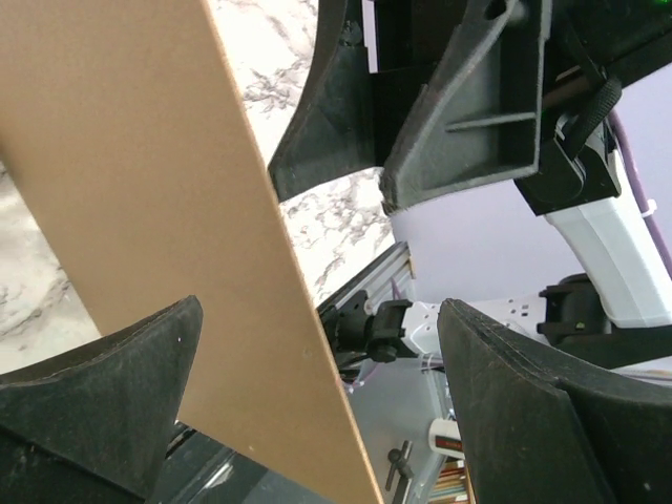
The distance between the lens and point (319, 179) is 195 millimeters.
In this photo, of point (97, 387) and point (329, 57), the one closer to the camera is point (97, 387).
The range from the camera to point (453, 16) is 184 millimeters.
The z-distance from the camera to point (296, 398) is 208 millimeters.
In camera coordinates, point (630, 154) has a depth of 313 millimeters.
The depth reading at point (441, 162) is 152 millimeters.
